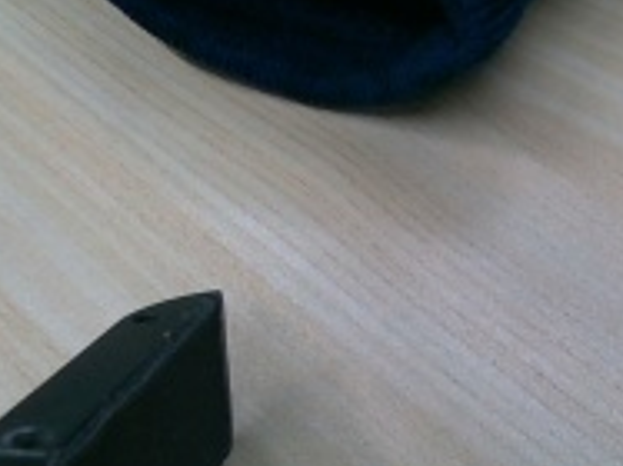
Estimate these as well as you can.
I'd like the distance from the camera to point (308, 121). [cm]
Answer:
13.5
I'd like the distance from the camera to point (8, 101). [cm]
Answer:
14.9
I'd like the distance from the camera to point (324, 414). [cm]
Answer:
10.6
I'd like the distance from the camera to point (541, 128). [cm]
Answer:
12.6
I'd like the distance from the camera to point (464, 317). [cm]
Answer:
10.9
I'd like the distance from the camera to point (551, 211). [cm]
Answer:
11.6
